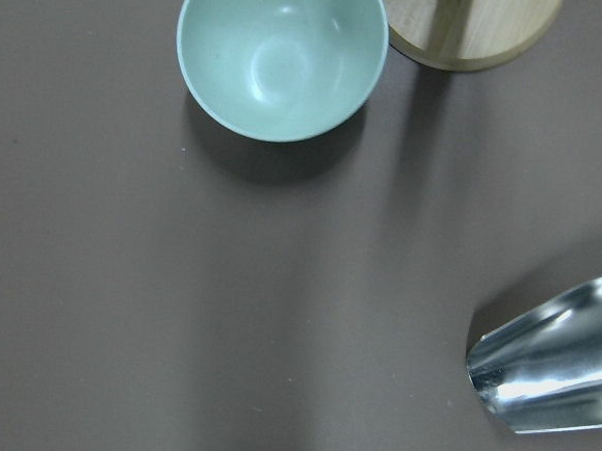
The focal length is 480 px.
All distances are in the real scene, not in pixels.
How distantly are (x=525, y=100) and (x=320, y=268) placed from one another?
193 millimetres

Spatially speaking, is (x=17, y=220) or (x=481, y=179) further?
(x=17, y=220)

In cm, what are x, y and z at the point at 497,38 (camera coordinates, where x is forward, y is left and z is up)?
(34.1, -14.1, 13.4)

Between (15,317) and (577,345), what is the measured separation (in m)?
0.407

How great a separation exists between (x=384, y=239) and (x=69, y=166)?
24.4 centimetres

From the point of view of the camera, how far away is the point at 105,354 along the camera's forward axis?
0.361m

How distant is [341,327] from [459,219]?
0.116 metres

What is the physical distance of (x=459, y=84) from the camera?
350 millimetres

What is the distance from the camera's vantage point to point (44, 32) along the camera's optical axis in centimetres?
37.3

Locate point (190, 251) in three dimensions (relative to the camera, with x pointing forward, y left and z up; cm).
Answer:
(35.9, 8.2, -2.0)

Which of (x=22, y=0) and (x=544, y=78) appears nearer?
(x=544, y=78)

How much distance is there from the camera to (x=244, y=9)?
0.340 metres

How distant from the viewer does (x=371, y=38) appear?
313 mm

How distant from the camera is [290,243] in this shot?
13.95 inches

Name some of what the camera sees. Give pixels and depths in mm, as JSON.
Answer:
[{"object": "metal scoop", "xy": [560, 359], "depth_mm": 327}]

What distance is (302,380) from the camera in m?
0.351

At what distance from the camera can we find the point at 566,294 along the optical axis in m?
0.323
